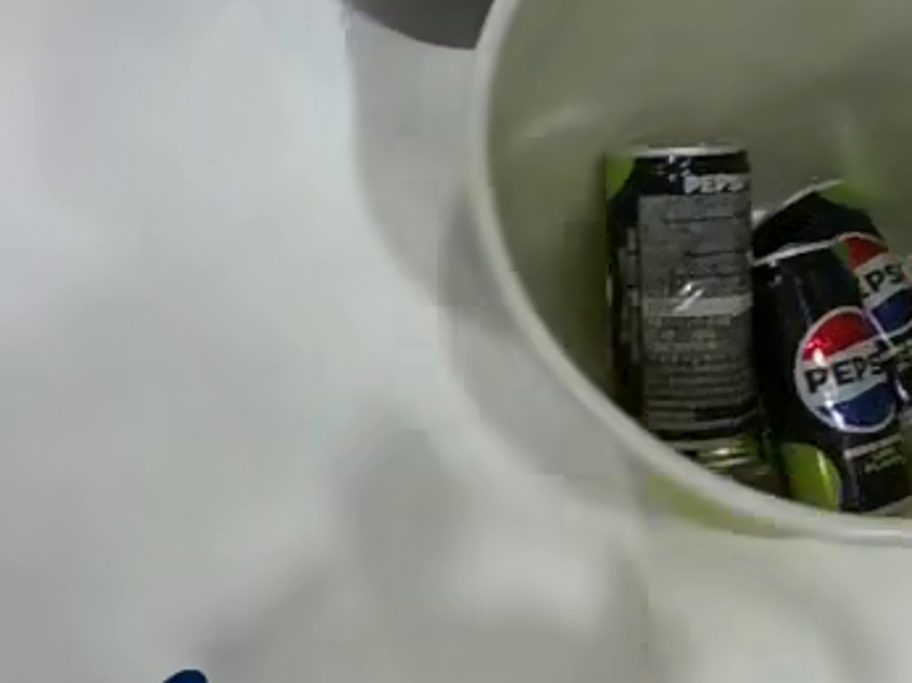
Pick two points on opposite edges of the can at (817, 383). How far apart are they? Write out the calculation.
Actual span ≈ 4.9 cm
Edges: (762, 394), (888, 369)
Span in pixels = √((888 - 762)² + (394 - 369)²) = 128 px
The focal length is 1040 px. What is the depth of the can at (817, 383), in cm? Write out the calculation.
Distance = focal length · actual span / span in pixels = 1040 · 4.9 / 128 = 39.8 cm
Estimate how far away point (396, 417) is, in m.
0.48
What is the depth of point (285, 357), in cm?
48.5
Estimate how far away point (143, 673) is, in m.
0.45
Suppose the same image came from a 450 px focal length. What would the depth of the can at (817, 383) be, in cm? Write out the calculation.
Distance = focal length · actual span / span in pixels = 450 · 4.9 / 128 = 17.2 cm
